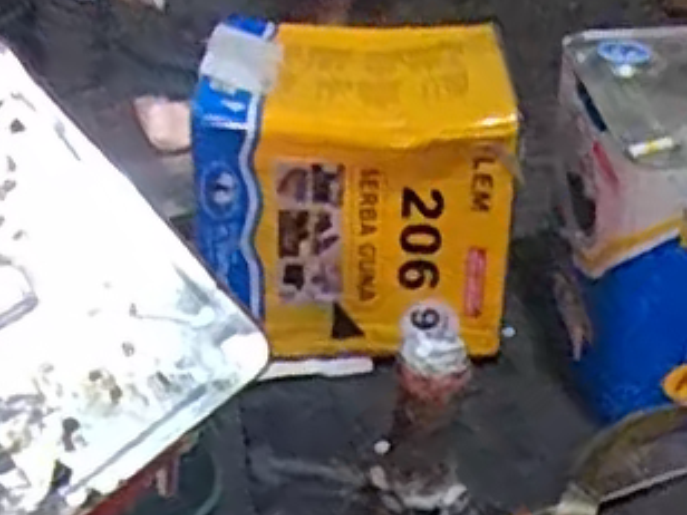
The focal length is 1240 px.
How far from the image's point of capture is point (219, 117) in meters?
0.942

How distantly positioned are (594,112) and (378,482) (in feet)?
1.060

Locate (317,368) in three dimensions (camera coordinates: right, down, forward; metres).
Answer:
(-0.021, 0.091, 1.015)

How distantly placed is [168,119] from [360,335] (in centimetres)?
47.2

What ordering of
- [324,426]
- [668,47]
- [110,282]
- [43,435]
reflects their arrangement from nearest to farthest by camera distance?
[43,435], [110,282], [324,426], [668,47]

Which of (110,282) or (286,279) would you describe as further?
(286,279)

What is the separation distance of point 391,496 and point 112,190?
0.344 meters

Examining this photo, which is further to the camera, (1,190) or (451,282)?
(451,282)

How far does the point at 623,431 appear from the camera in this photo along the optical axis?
3.161ft

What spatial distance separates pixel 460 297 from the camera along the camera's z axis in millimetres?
1005

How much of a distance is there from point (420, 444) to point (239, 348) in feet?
1.080

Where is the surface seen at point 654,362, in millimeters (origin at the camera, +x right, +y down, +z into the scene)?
(241, 81, 955)

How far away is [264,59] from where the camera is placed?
3.544 ft

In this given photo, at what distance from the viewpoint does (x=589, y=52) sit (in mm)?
1017

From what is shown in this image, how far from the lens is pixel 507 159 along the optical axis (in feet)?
3.158

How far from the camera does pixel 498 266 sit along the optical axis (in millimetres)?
1001

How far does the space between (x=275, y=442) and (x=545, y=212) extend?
283 mm

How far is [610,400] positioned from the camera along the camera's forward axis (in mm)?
968

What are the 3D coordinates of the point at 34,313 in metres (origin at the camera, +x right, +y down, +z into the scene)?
(-0.148, 0.027, 0.603)

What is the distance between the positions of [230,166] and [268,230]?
0.218ft

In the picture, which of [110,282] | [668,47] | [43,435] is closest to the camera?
[43,435]

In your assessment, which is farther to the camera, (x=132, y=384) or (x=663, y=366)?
(x=663, y=366)

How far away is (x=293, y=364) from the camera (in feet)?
3.330
